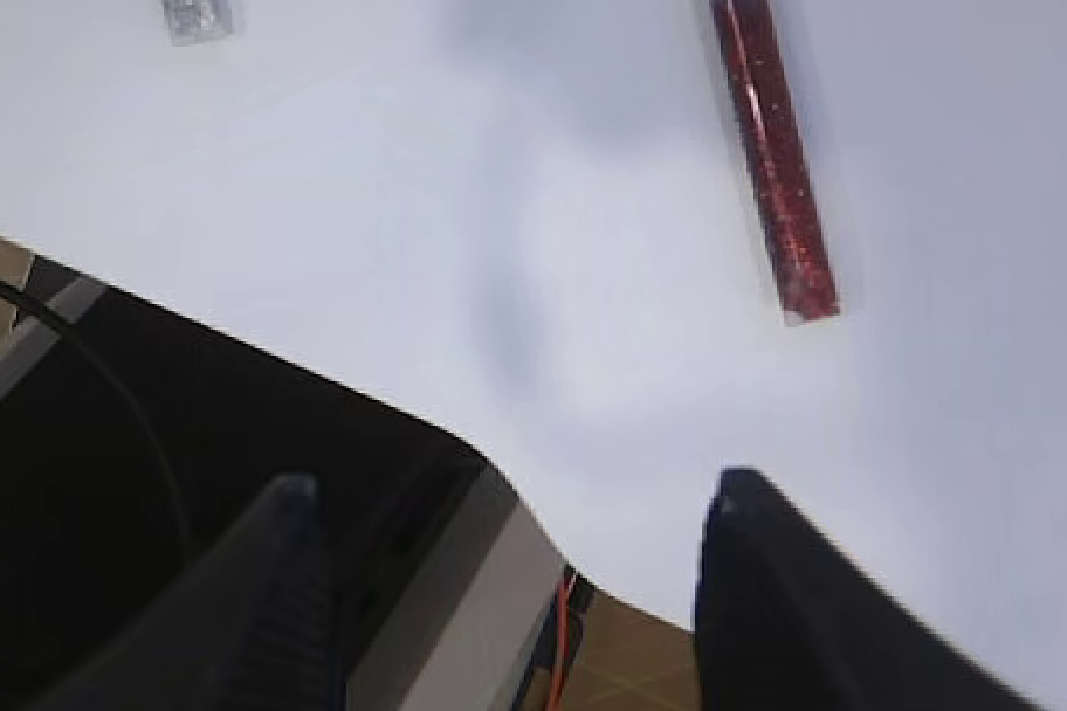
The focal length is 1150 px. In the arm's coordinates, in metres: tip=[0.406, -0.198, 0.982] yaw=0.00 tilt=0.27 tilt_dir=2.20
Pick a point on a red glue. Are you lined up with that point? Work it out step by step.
Red glue: pixel (756, 64)
Going straight down, the gripper lands at: (607, 211)
Error right in the picture ≈ 0.037 m
Error up in the picture ≈ 0.039 m
Picture right, in the arm's axes = (cos(yaw), sin(yaw)) = (cos(0.00), sin(0.00)) = (1.000, 0.000)
Picture up, in the arm's axes = (-sin(yaw), cos(yaw)) = (0.000, 1.000)
Move = error right * picture right + error up * picture up = 0.037 * (1.000, 0.000) + 0.039 * (0.000, 1.000) = (0.037, 0.039) m
Goal = tip + move = (0.406, -0.198) + (0.037, 0.039) = (0.443, -0.159) m
Length of the move = sqrt(0.037^2 + 0.039^2) = 0.054 m
Lined up (within 0.02 m)? 0.054 >= 0.02, so no
